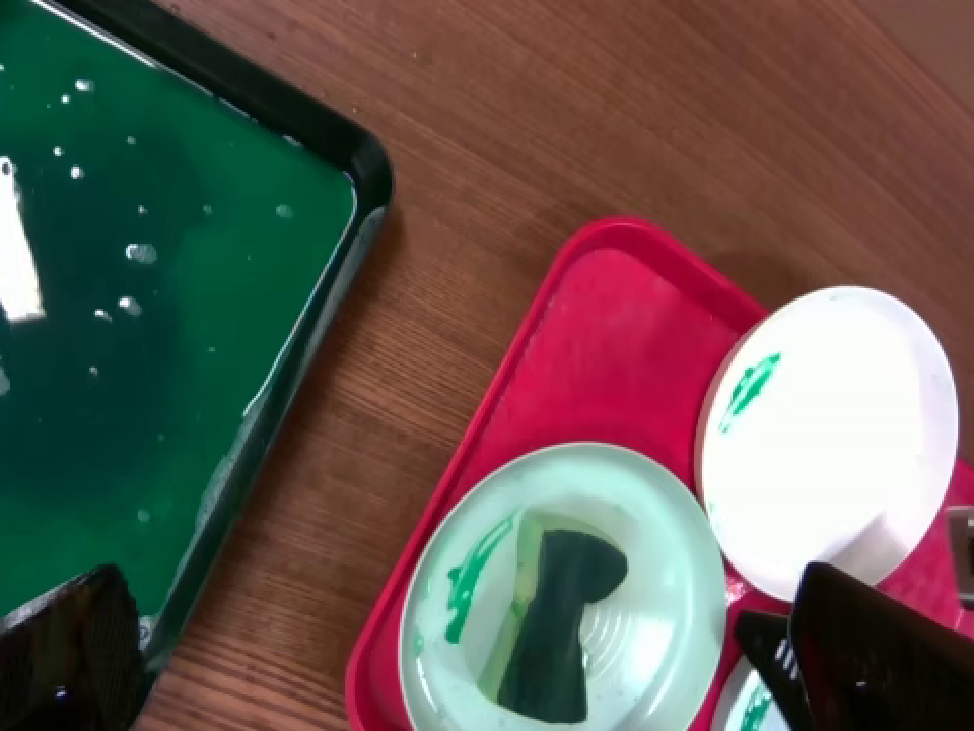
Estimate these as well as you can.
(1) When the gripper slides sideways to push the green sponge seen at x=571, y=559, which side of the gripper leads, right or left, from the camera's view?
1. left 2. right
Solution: 2.
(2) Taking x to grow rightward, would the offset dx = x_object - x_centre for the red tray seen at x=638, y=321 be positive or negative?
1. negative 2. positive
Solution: 2.
